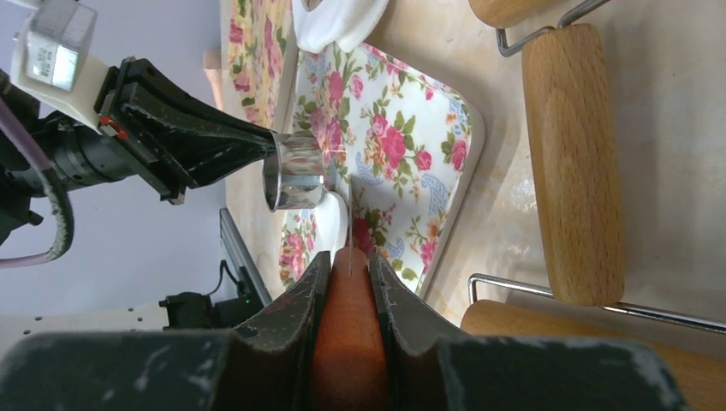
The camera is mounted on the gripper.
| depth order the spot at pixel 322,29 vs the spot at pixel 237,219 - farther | spot at pixel 237,219 |
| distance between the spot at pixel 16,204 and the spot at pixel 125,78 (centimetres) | 14.2 |
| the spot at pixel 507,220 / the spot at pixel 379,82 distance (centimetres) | 12.8 |
